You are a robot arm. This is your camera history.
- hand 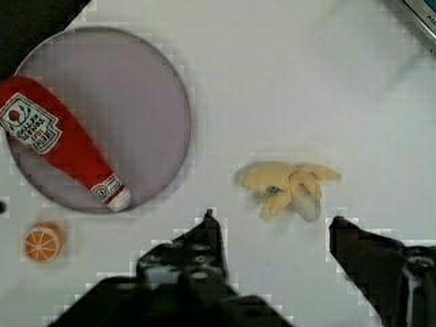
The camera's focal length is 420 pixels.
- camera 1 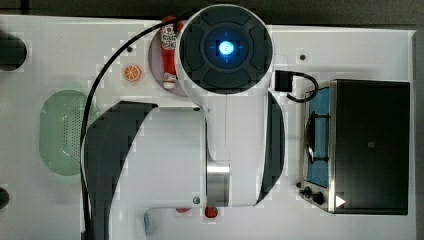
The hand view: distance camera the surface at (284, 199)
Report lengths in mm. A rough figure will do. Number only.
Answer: 582
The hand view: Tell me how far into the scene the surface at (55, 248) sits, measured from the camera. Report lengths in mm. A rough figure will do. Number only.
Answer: 547
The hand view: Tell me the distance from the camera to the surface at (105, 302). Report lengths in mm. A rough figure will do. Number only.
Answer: 96
